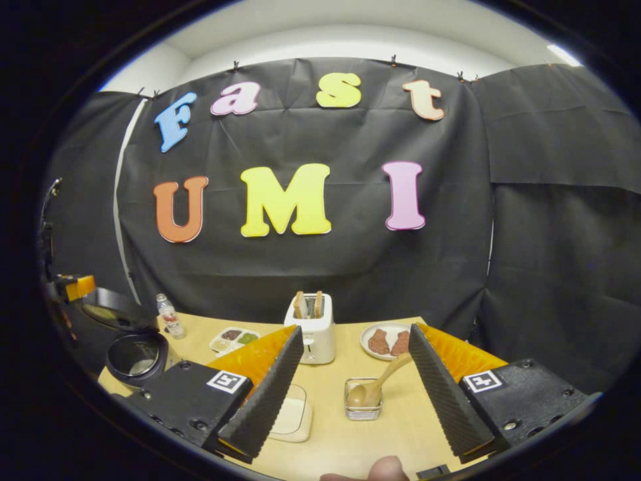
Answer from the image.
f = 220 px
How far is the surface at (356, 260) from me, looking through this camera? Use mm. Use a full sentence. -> The estimated depth of the surface at (356, 260) from the camera is 821 mm.
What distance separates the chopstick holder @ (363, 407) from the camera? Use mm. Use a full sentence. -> Along the camera's viewing axis, the chopstick holder @ (363, 407) is 281 mm out.
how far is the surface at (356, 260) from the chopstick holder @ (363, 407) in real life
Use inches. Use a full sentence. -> In the real scene, the chopstick holder @ (363, 407) and the surface at (356, 260) are separated by 24.0 in, point to point.
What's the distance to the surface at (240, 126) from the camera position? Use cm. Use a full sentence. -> The surface at (240, 126) sits 77.4 cm from the camera.
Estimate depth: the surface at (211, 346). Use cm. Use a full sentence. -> Along the camera's viewing axis, the surface at (211, 346) is 56.7 cm out.
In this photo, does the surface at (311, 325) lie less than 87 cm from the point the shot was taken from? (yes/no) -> Yes
